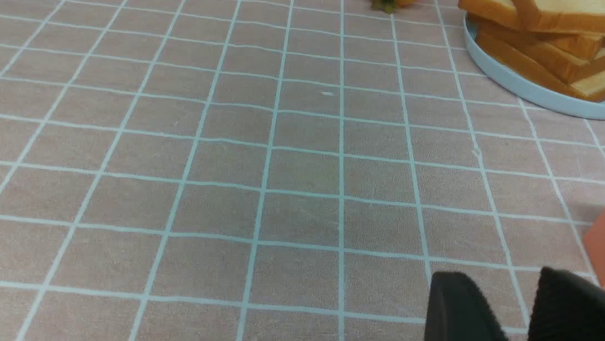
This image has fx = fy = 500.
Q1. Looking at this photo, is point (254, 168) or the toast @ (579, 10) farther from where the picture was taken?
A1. The toast @ (579, 10).

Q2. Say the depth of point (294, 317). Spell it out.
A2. Twenty-three centimetres.

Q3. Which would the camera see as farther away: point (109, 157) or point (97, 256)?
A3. Point (109, 157).

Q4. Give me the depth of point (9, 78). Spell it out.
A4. Thirty-four centimetres.

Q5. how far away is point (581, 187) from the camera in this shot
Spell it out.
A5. Thirty-three centimetres.

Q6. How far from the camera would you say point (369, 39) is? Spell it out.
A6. Forty-four centimetres.

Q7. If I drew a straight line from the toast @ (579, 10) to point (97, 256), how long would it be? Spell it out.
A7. Thirty-five centimetres.

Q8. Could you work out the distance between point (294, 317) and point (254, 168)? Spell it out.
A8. Ten centimetres.

